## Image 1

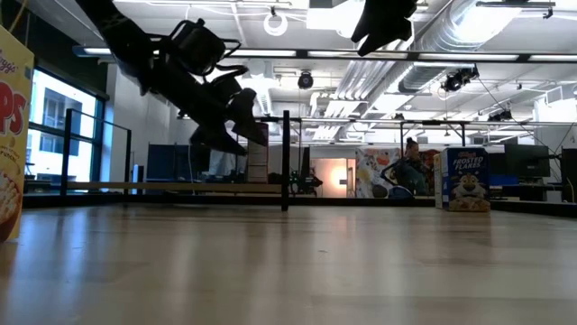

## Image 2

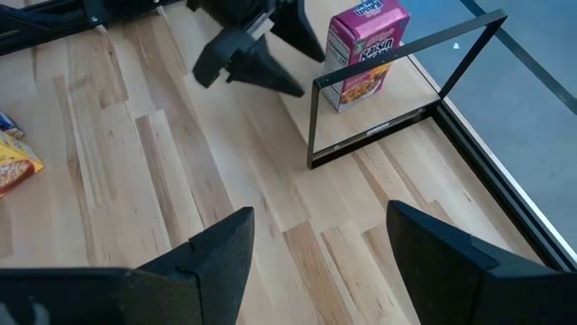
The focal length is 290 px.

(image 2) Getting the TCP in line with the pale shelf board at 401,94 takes 135 mm to the right and 3 mm up.
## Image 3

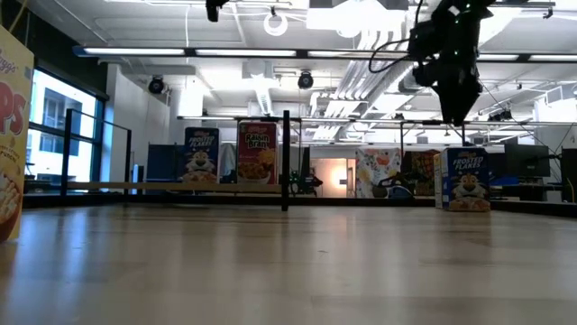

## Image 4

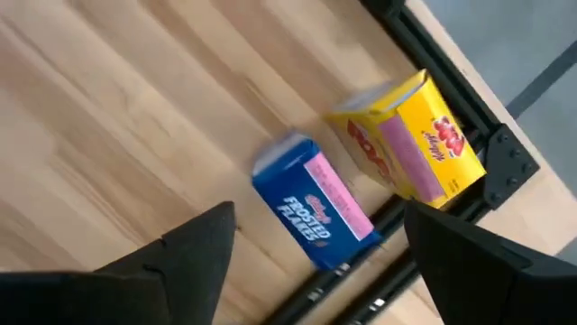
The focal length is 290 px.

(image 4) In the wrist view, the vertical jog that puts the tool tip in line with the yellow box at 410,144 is 11 mm up.
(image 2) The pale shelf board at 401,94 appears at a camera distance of 397 mm.
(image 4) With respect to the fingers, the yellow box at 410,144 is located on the right.
